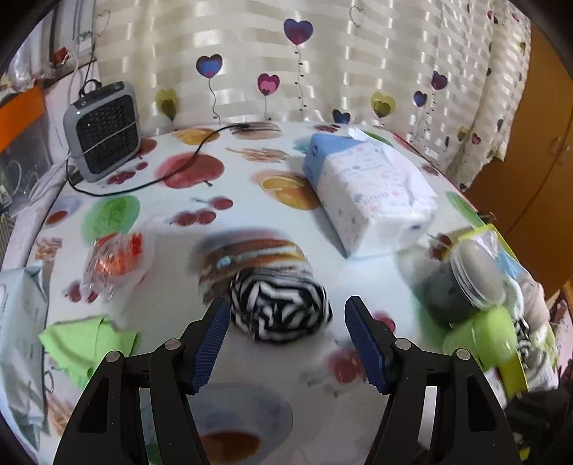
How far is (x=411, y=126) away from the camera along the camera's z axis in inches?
18.53

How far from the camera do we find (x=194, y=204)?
21.8 cm

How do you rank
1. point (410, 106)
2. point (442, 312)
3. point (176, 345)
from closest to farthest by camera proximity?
point (176, 345)
point (442, 312)
point (410, 106)

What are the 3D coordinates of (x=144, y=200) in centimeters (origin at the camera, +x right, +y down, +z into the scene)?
(-16.5, -5.0, 21.5)

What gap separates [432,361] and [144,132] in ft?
1.636

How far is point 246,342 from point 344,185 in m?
0.146

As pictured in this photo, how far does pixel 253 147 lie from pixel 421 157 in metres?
0.375

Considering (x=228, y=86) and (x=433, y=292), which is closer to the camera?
(x=433, y=292)

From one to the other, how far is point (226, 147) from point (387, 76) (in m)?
0.430

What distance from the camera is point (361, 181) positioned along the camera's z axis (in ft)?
0.561

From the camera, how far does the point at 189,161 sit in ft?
0.890

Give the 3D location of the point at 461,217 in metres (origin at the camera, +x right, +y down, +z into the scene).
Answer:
(0.299, -0.043, 0.286)

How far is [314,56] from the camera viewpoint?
0.336 m

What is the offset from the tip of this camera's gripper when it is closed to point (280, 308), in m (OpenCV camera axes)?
(-0.003, 0.007, 0.007)

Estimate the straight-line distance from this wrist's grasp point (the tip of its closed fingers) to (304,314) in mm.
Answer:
20

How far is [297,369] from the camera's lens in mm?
132

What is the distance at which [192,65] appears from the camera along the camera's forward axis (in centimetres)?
25.7

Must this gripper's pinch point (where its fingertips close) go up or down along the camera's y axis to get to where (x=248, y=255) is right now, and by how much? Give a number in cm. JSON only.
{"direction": "up", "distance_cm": 2.4}

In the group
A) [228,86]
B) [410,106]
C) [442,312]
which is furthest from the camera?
[410,106]

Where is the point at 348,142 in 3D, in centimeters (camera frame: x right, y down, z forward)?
(6.5, -10.5, 20.7)

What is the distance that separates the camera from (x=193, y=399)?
10.8 cm

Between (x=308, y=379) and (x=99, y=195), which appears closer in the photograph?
(x=308, y=379)

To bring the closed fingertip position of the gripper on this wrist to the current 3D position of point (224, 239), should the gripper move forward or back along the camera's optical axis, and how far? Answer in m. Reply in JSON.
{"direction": "forward", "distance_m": 0.063}

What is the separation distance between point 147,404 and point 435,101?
87.8 centimetres

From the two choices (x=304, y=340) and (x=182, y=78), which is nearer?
(x=304, y=340)

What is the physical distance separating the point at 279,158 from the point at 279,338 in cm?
24.4

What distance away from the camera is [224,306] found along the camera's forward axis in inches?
4.28
